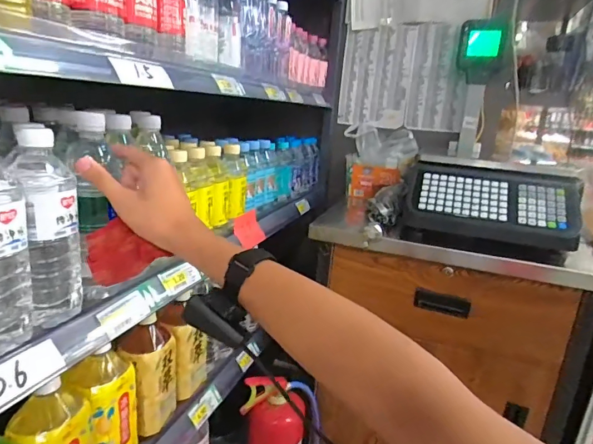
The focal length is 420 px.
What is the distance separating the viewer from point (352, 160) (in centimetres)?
121.4

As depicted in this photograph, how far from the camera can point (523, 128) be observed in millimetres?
1853

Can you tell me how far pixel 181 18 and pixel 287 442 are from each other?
87.5cm

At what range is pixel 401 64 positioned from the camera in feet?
4.199

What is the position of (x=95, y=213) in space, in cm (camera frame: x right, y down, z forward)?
(-24.0, -1.0, 49.4)

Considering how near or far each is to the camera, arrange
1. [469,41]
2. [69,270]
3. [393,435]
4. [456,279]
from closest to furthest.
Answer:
[393,435], [69,270], [456,279], [469,41]

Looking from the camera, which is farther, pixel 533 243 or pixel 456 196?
pixel 456 196

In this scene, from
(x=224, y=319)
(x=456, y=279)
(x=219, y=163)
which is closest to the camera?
(x=224, y=319)

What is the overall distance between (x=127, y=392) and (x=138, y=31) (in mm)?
498

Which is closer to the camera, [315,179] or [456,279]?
[456,279]

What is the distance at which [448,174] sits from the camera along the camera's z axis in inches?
35.36

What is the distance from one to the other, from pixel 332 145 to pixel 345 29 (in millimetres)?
353

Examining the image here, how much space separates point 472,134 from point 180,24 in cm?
88.2

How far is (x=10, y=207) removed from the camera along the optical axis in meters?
0.379

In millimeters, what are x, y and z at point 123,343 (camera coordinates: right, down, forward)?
(-260, 182, 618)

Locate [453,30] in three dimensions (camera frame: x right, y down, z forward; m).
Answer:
(0.458, -0.560, 1.226)

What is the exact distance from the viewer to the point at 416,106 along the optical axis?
129.7cm

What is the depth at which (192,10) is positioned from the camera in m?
0.639

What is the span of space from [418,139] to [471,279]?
492 mm

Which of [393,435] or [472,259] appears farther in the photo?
[472,259]

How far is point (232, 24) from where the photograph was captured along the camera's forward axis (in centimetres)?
75.6

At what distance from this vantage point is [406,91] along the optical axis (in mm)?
1280

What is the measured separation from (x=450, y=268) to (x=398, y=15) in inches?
32.71
